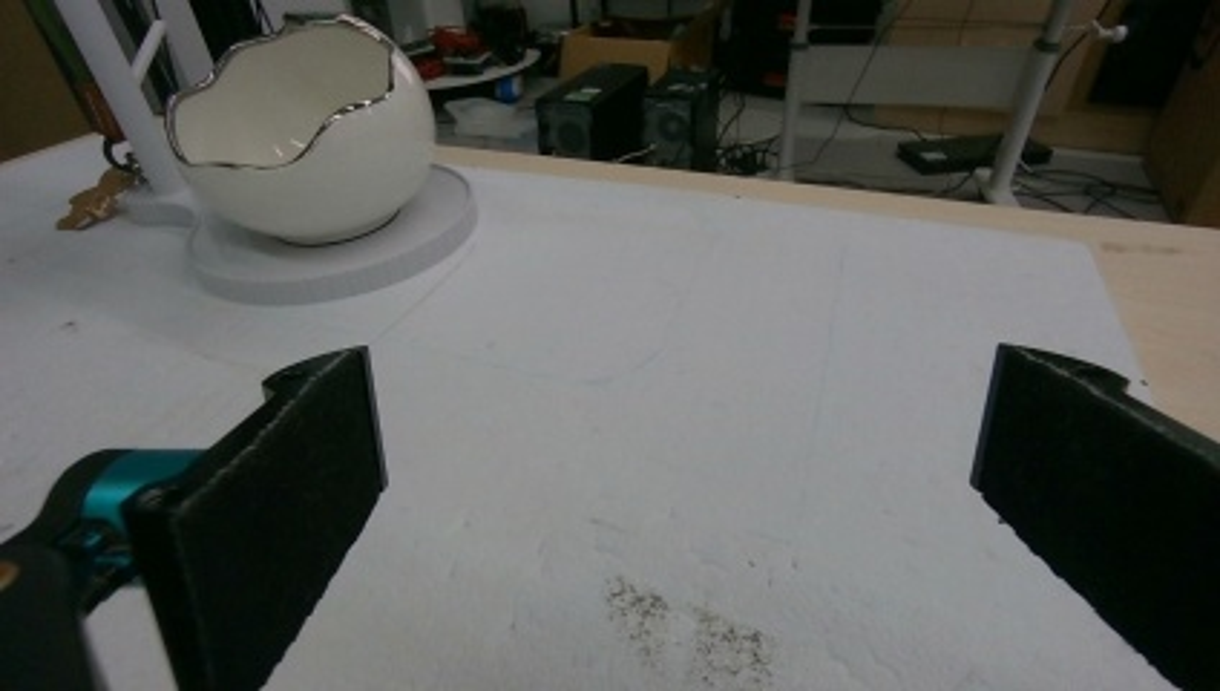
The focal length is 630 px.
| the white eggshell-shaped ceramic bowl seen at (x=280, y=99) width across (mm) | 126 |
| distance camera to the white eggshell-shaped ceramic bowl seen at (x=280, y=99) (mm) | 371 |
